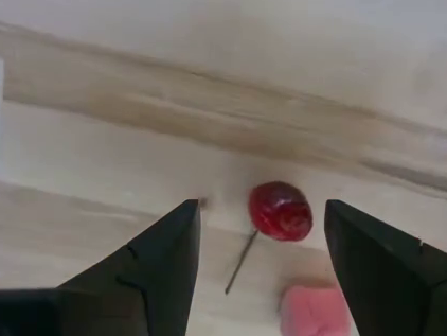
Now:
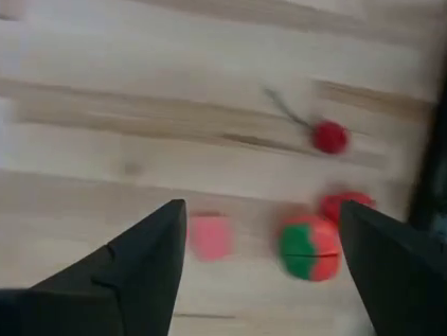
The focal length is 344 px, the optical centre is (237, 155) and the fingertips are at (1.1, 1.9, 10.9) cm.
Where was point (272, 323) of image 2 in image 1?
out of view
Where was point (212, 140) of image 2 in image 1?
[346, 168]
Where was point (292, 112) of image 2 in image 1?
out of view
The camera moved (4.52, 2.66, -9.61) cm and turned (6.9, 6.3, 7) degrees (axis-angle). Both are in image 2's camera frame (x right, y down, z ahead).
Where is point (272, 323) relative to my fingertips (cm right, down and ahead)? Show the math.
Match in image 1: out of view, so can't triangulate
Depth ≈ 26.7 cm
Right of the camera = (x - centre x) * depth / focal length = (272 - 237) * 26.7 / 344 = 2.7 cm
Down from the camera = (y - centre y) * depth / focal length = (323 - 155) * 26.7 / 344 = 13.0 cm
Offset = (right, down, depth) - fingertips = (2.7, 13.0, 26.7) - (1.1, 1.9, 10.9) = (1.6, 11.1, 15.8) cm
Would closing now pinch that exact spot? no
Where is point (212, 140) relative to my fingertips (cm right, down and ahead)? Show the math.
Match in image 1: (346, 168)
Lens distortion: small
Corrected for the turn = (346, 168) rotated by (-6.9, -6.3, -7) degrees = (310, 198)
Disparity in x = 310 - 212 = 98 px
Pixels from centre = 310 - 237 = 73 px
Depth = (focal length * move right - pixels from centre * move ahead) / disparity = (344 * 4.52 - 73 * (-9.61)) / 98 = (1554.88 - (-701.53)) / 98 = 2256.41 / 98 = 23.0 cm
Right of the camera = (x - centre x) * depth / focal length = (212 - 237) * 23.0 / 344 = -1.7 cm
Down from the camera = (y - centre y) * depth / focal length = (140 - 155) * 23.0 / 344 = -1.0 cm
Offset = (right, down, depth) - fingertips = (-1.7, -1.0, 23.0) - (1.1, 1.9, 10.9) = (-2.8, -2.9, 12.1) cm
Would closing now pinch that exact spot? no
